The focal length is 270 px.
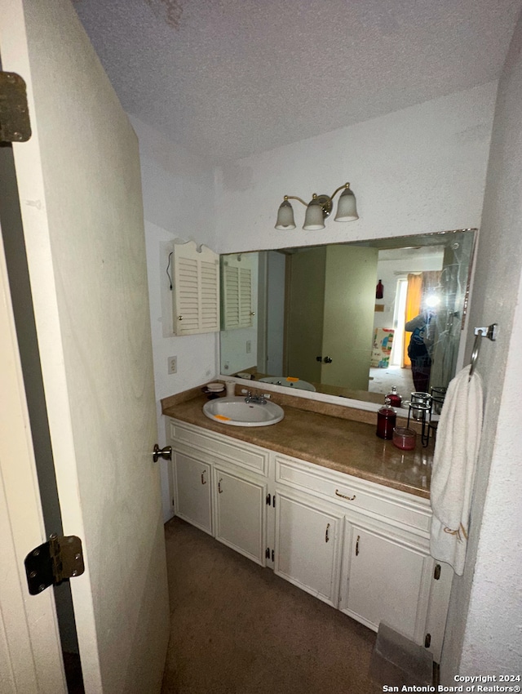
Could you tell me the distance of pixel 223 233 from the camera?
1.90m

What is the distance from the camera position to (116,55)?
1013 millimetres

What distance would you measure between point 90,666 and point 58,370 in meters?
0.58

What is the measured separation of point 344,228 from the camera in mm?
1509

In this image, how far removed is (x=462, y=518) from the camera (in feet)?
2.60

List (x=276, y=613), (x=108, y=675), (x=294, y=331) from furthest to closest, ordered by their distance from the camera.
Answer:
(x=294, y=331)
(x=276, y=613)
(x=108, y=675)

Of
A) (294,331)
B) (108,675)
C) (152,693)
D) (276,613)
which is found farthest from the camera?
(294,331)

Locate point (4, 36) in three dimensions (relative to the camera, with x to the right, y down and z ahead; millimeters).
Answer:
(-336, -407, 359)

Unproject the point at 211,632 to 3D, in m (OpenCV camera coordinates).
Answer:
(-0.22, 1.27, 1.22)

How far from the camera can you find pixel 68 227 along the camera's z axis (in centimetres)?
47

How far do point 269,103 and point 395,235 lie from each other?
0.85 meters

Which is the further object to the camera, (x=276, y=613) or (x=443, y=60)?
(x=276, y=613)

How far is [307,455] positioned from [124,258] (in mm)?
1023

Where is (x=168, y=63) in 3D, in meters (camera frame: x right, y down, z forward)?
(-0.35, -1.08, 1.04)

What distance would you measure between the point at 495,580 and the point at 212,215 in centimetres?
210

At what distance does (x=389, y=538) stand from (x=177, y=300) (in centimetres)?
154

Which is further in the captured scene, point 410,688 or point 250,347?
point 250,347

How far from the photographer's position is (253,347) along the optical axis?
1963 mm

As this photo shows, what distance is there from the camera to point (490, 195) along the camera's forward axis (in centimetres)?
103

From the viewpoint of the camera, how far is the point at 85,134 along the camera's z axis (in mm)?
530

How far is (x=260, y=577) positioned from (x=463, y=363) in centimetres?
149

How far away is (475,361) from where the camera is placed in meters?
0.82

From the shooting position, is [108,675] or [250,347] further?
[250,347]
